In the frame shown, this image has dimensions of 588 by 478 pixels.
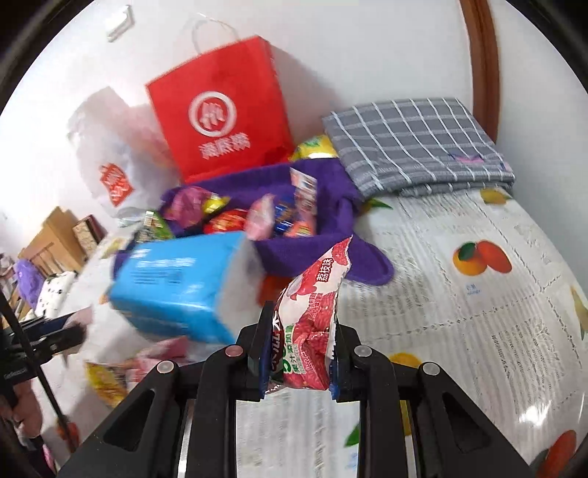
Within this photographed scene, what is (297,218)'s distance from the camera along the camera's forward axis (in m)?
0.25

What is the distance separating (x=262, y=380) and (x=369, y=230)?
0.22m

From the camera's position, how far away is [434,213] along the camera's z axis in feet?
0.83

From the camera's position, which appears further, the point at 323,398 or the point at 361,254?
the point at 361,254

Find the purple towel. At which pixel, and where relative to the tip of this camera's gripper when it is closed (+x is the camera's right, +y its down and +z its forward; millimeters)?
(342,221), offset (42, -65, 91)

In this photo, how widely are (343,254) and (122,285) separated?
220 millimetres

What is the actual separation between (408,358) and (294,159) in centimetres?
35.2

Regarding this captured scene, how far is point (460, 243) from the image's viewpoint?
206 mm

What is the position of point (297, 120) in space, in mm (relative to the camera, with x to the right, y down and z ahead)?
(-3, -274, 421)

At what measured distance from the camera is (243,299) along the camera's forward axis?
7.28 inches

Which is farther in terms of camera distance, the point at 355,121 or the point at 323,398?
the point at 355,121

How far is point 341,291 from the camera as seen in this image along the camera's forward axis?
19.9cm

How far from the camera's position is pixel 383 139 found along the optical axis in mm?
337

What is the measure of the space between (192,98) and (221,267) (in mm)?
324

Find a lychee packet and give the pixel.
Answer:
(312, 313)

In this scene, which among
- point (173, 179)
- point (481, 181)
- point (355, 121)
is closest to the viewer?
point (481, 181)

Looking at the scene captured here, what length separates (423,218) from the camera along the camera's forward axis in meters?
0.25

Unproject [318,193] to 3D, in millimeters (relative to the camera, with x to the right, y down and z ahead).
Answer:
(30, -84, 327)

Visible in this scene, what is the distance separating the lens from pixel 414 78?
1.088 feet
